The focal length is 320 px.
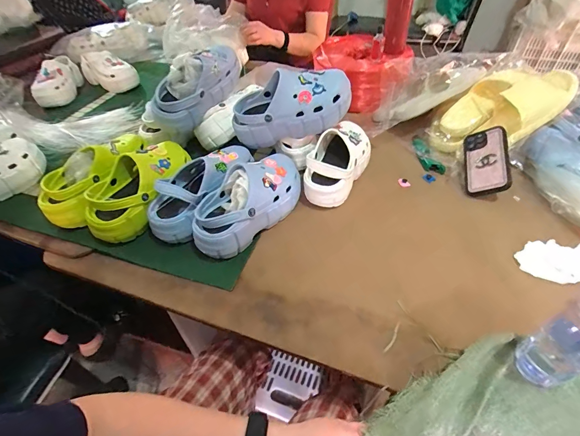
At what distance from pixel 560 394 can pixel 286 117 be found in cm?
60.4

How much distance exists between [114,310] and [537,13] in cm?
231.2

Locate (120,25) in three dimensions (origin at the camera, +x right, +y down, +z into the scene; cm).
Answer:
(-68.3, -77.1, 130.0)

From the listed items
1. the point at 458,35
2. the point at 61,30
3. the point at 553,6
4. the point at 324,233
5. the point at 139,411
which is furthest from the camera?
the point at 458,35

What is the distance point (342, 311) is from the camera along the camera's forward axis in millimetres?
508

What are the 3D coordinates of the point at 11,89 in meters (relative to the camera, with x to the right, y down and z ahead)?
(-0.885, -0.409, 1.026)

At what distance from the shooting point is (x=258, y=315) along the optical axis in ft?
1.70

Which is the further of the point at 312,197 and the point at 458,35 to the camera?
the point at 458,35

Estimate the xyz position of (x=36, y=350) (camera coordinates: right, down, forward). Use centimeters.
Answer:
(-56.2, 29.3, 71.7)

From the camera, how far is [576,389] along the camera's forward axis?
0.41 meters

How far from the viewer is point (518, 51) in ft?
5.77

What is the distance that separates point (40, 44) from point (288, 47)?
935 millimetres

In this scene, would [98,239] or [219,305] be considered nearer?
[219,305]

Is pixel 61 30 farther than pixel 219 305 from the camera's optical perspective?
Yes

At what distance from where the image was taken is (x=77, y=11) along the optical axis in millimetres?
1659

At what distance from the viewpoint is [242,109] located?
70.4 centimetres

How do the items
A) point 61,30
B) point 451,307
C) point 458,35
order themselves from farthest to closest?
point 458,35 → point 61,30 → point 451,307

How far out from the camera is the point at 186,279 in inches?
22.53

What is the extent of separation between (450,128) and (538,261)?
0.35 meters

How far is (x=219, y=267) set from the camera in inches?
23.01

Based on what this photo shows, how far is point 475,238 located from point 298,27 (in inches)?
40.56

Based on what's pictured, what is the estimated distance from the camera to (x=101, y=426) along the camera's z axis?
34.8cm

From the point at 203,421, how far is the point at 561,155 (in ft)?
2.50
